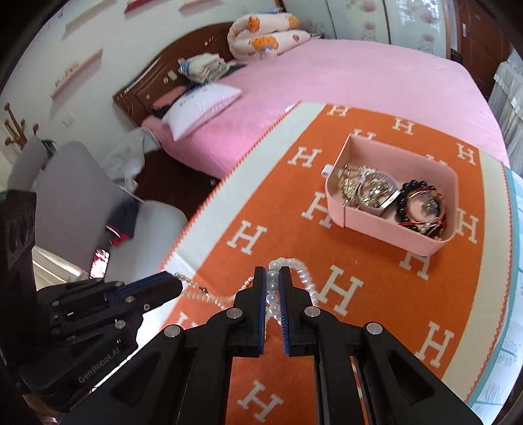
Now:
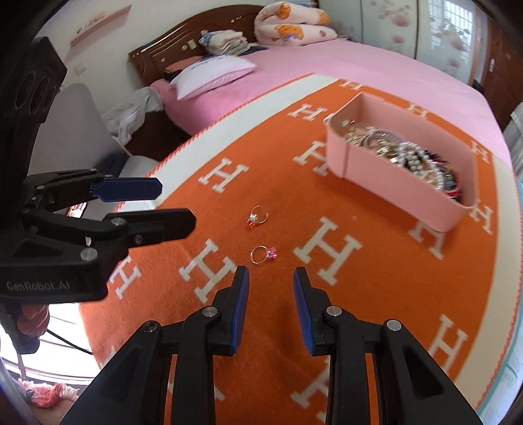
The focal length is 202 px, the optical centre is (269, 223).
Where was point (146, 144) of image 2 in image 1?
[152, 183]
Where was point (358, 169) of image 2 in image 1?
[355, 222]
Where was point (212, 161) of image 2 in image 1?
[233, 223]
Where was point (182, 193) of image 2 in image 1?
[216, 257]
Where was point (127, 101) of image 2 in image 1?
[123, 145]
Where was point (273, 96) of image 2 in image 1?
[269, 140]
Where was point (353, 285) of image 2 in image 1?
[359, 313]
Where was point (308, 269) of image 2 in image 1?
[327, 307]
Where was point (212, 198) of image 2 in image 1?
[244, 260]
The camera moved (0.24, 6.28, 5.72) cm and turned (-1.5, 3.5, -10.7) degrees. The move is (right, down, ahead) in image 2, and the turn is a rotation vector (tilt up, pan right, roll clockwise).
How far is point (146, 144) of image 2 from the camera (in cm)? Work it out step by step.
Same point in image 1: (152, 183)
Lens distortion: too large to triangulate
Depth by eye ≈ 103.4 cm
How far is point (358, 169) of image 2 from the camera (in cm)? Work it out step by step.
Same point in image 1: (355, 222)
Lens distortion: too large to triangulate
Depth by eye ≈ 17.7 cm
